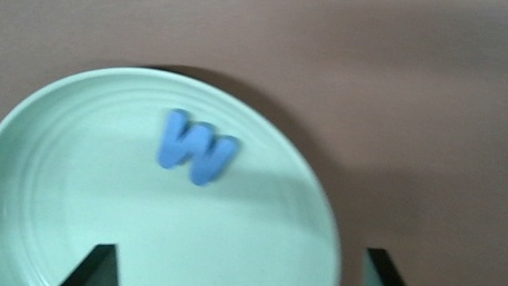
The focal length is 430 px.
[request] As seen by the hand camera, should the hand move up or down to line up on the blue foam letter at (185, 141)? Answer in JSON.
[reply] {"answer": "up"}
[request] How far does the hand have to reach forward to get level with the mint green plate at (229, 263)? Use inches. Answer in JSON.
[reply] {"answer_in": 3.0}
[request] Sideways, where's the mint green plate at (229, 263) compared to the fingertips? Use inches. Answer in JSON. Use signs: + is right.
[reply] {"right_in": -0.5}
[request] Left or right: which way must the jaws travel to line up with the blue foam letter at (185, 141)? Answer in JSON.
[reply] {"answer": "left"}
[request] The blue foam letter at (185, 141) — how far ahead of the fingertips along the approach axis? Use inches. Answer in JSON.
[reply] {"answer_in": 2.5}
